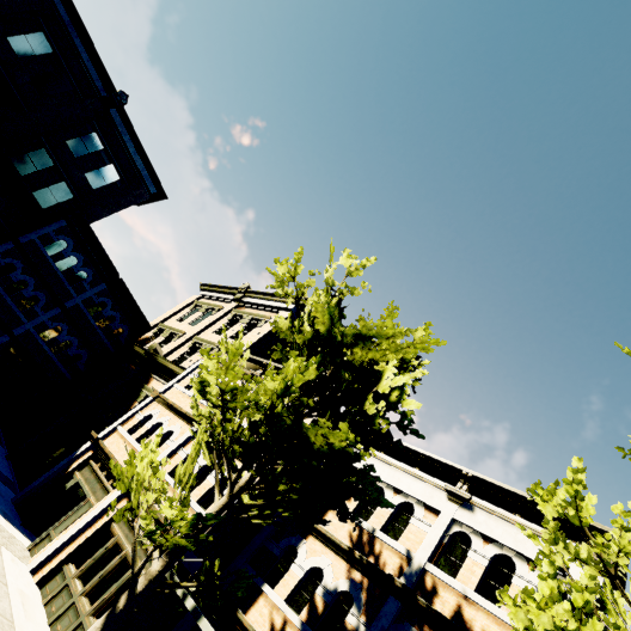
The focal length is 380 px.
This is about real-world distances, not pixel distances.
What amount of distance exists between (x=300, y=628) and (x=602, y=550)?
7.05m

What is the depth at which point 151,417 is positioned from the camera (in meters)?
15.4

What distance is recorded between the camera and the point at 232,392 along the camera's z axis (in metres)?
6.57

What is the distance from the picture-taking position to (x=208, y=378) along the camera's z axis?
21.3 feet

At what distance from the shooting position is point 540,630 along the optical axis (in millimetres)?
4300

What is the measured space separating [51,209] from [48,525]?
1655cm

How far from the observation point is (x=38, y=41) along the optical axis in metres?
19.9

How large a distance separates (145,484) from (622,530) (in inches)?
300

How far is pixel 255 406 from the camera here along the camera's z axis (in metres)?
6.81

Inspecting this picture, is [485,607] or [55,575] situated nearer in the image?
[485,607]

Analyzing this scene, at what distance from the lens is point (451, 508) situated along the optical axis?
9.96m

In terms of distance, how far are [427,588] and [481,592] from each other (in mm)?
1143

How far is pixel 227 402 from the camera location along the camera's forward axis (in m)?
6.77

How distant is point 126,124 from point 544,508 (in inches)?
1054

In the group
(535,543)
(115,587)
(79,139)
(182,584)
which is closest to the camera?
(535,543)

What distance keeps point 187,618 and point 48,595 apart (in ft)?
12.7

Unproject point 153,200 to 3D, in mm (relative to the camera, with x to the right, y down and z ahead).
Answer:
(-11235, -7871, 26142)

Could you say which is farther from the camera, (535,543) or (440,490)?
(440,490)

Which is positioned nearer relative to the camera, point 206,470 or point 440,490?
point 440,490

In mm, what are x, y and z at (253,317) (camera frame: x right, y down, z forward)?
(-3585, 168, 21742)

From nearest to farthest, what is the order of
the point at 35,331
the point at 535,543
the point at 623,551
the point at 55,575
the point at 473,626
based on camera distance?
1. the point at 623,551
2. the point at 535,543
3. the point at 473,626
4. the point at 55,575
5. the point at 35,331

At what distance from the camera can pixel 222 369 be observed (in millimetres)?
6933

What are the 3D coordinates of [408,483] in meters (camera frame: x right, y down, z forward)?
(2.63, 4.87, 10.97)
